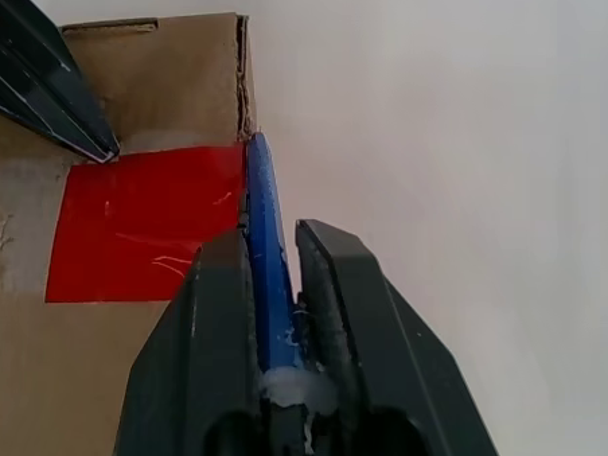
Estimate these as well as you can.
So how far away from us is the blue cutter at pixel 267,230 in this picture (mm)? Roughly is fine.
91 mm

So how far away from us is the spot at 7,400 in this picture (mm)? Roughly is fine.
118 mm

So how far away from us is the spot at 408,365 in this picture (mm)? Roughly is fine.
65 mm

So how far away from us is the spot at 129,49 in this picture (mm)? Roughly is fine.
157 mm

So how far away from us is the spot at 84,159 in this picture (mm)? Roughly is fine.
143 mm

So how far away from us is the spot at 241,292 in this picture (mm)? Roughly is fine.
70 mm

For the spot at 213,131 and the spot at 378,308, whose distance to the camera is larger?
The spot at 213,131

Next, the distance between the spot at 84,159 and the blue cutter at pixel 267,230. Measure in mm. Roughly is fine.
78 mm

